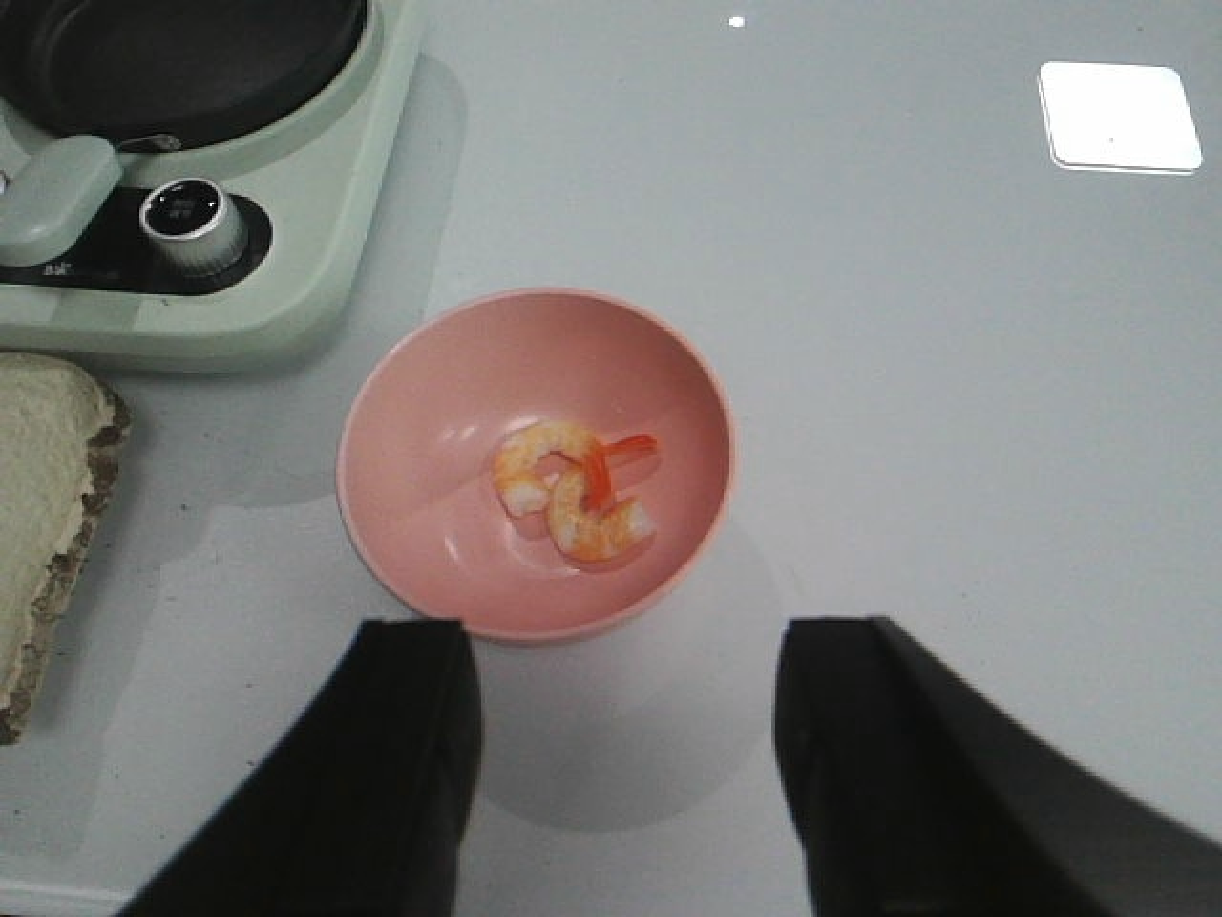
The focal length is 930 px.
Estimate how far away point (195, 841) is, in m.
0.076
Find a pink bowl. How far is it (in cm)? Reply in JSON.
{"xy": [510, 362], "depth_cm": 36.5}
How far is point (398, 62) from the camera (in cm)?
42.2
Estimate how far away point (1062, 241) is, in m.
0.432
